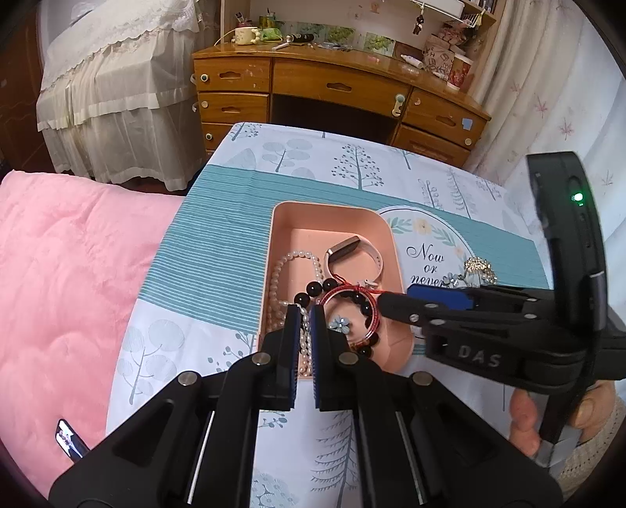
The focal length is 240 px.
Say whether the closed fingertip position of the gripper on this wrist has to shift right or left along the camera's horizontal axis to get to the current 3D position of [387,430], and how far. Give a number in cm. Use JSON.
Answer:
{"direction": "right", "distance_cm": 2.0}

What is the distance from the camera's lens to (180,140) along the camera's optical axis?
95.4 cm

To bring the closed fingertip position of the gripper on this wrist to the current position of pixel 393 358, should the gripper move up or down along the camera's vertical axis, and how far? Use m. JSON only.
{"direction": "down", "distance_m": 0.071}

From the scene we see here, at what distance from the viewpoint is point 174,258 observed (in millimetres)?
252

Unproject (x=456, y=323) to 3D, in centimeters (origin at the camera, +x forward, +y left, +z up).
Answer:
(9.4, -7.1, -3.7)

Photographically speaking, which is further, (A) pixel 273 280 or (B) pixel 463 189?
(B) pixel 463 189

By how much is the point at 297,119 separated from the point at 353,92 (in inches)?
9.81

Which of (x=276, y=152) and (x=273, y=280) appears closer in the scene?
(x=273, y=280)

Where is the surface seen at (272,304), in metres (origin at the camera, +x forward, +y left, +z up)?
(0.228, 0.033, -0.058)

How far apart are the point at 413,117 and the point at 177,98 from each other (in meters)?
0.983

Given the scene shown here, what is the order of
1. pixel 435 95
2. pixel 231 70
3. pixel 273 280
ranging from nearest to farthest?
pixel 273 280 < pixel 435 95 < pixel 231 70

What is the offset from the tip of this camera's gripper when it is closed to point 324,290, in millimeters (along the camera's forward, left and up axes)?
(97, -17, -8)

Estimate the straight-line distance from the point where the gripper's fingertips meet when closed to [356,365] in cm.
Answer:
6.1

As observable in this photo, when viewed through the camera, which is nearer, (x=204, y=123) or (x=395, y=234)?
(x=395, y=234)

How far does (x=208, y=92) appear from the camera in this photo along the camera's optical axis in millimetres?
778

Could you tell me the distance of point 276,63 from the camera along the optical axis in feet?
2.188

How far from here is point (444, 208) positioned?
0.353 metres

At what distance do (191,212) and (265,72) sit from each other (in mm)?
717

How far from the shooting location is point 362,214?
0.879 feet

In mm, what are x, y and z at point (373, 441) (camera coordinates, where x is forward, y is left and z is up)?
(41, -16, -46)

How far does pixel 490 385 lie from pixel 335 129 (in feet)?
3.032

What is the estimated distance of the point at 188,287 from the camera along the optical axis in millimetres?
235

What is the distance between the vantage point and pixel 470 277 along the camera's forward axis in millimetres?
281

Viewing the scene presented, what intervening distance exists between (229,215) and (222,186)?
0.193ft

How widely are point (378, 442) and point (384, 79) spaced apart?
901 millimetres

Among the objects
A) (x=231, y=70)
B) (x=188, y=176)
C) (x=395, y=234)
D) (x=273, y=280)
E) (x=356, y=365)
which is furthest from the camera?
(x=188, y=176)

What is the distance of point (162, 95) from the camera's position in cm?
72.0
